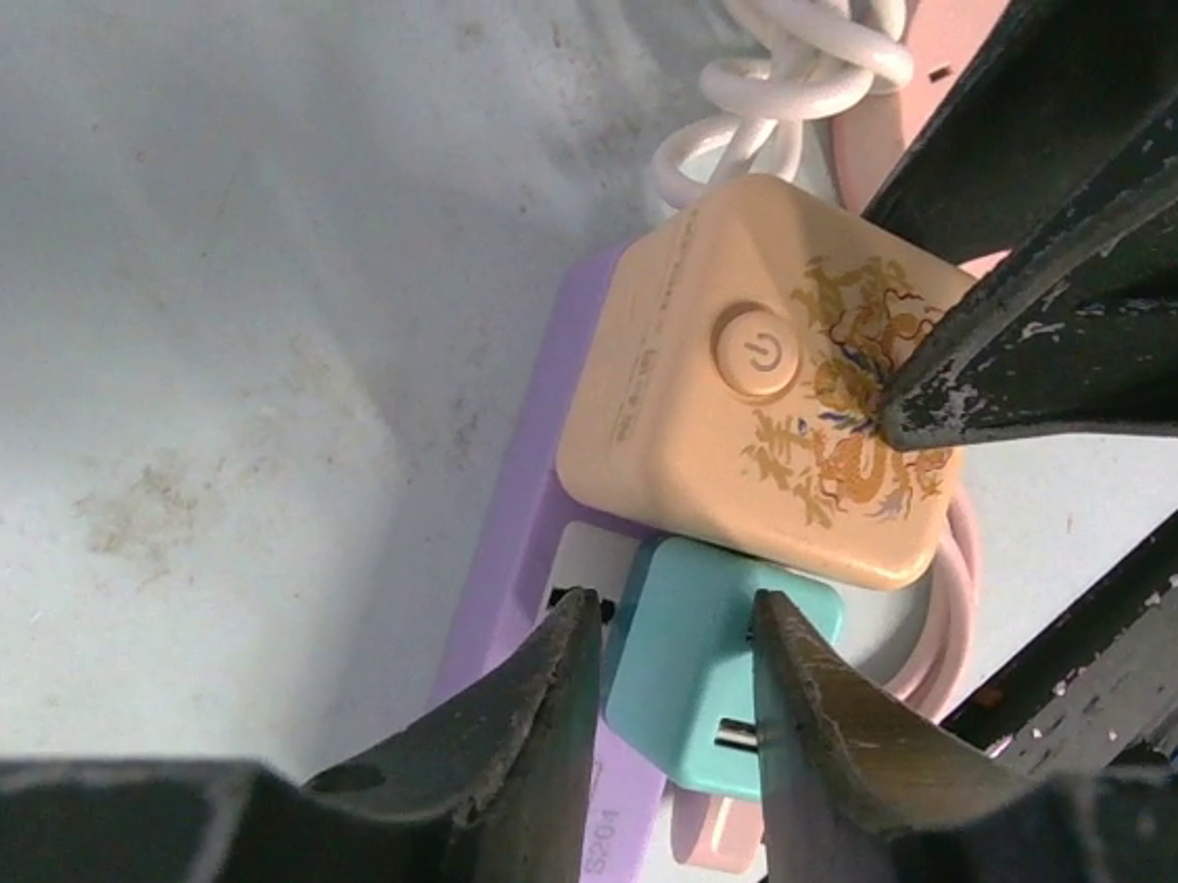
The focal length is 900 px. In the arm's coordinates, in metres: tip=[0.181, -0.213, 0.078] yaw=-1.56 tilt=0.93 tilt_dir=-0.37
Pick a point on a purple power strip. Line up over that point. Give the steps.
Purple power strip: pixel (531, 510)
Where the gripper would land: (640, 598)
Error right in the image ≈ -0.011 m
Error up in the image ≈ 0.014 m
Image right, in the arm's axes = (cos(yaw), sin(yaw)) = (cos(-1.56), sin(-1.56)) = (0.011, -1.000)
Image up, in the arm's axes = (-sin(yaw), cos(yaw)) = (1.000, 0.011)
Move = error right * image right + error up * image up = -0.011 * (0.011, -1.000) + 0.014 * (1.000, 0.011) = (0.014, 0.011) m
Target = tip + move = (0.181, -0.213) + (0.014, 0.011) = (0.195, -0.202) m
Distance to move = sqrt(0.014^2 + 0.011^2) = 0.018 m
Already lined up (within 0.02 m)? 0.018 < 0.02, so yes
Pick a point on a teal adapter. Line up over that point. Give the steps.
Teal adapter: pixel (679, 687)
Where the gripper would land: (640, 598)
Error right in the image ≈ 0.002 m
Error up in the image ≈ -0.014 m
Image right, in the arm's axes = (cos(yaw), sin(yaw)) = (cos(-1.56), sin(-1.56)) = (0.011, -1.000)
Image up, in the arm's axes = (-sin(yaw), cos(yaw)) = (1.000, 0.011)
Move = error right * image right + error up * image up = 0.002 * (0.011, -1.000) + (-0.014) * (1.000, 0.011) = (-0.014, -0.002) m
Target = tip + move = (0.181, -0.213) + (-0.014, -0.002) = (0.167, -0.215) m
Distance to move = sqrt((-0.014)^2 + (-0.002)^2) = 0.014 m
Already lined up (within 0.02 m)? 0.014 < 0.02, so yes
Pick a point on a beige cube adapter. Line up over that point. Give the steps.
Beige cube adapter: pixel (771, 307)
Where the gripper would land: (640, 598)
Error right in the image ≈ 0.009 m
Error up in the image ≈ 0.048 m
Image right, in the arm's axes = (cos(yaw), sin(yaw)) = (cos(-1.56), sin(-1.56)) = (0.011, -1.000)
Image up, in the arm's axes = (-sin(yaw), cos(yaw)) = (1.000, 0.011)
Move = error right * image right + error up * image up = 0.009 * (0.011, -1.000) + 0.048 * (1.000, 0.011) = (0.048, -0.008) m
Target = tip + move = (0.181, -0.213) + (0.048, -0.008) = (0.229, -0.221) m
Distance to move = sqrt(0.048^2 + (-0.008)^2) = 0.049 m
Already lined up (within 0.02 m)? 0.049 >= 0.02, so no
